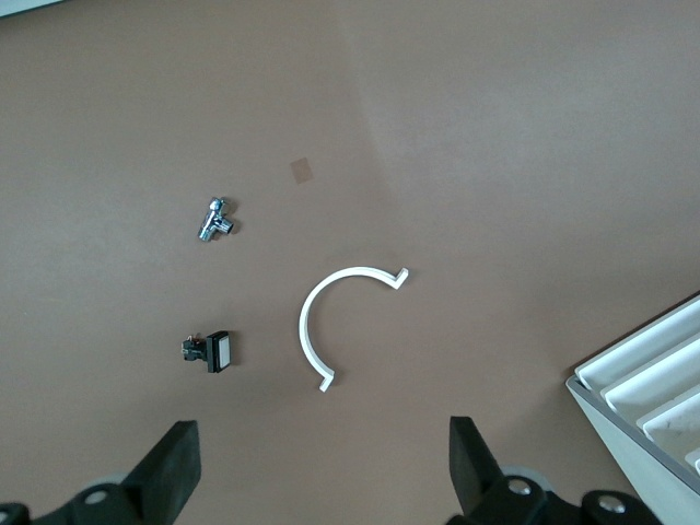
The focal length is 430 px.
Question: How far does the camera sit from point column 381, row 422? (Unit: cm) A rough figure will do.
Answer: 59

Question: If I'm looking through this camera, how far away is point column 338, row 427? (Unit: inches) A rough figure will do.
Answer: 23

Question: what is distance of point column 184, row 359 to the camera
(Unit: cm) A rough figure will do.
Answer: 58

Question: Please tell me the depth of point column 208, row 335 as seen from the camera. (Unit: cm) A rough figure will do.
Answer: 59

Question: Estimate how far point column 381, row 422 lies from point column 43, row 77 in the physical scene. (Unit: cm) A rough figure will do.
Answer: 65

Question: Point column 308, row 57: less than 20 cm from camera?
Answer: no

